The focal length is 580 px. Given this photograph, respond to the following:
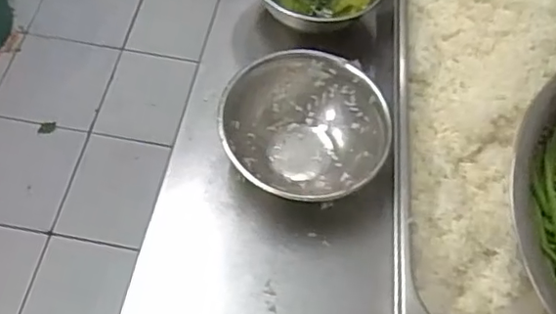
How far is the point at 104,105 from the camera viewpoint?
1649mm

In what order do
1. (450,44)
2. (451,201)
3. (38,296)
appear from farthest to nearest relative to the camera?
(38,296)
(450,44)
(451,201)

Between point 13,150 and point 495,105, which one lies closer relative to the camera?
point 495,105

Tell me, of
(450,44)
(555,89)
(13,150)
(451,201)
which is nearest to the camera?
(555,89)

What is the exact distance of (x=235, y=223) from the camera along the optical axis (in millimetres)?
605

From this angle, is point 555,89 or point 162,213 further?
point 162,213

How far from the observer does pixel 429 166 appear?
581mm

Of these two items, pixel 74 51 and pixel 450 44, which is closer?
pixel 450 44

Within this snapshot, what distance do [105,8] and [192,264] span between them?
5.082 feet

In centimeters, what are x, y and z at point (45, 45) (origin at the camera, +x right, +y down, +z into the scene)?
(-71.1, -34.0, 174.1)

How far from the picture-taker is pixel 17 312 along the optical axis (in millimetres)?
1380

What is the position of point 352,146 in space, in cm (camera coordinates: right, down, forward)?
(8.1, -1.2, 63.8)

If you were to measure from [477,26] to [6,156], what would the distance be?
4.457 feet

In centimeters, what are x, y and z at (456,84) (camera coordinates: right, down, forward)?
(19.1, -7.7, 62.2)

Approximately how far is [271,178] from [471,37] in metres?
0.269

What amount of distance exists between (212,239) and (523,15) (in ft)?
1.341

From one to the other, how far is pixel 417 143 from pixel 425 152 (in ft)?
0.040

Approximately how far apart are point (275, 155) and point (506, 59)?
26.6 centimetres

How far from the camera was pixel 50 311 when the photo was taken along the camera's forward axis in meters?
1.375

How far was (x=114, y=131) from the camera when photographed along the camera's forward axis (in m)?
1.622

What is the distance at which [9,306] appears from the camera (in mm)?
1406

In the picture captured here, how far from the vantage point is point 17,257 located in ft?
4.756

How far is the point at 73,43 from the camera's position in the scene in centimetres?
173.3
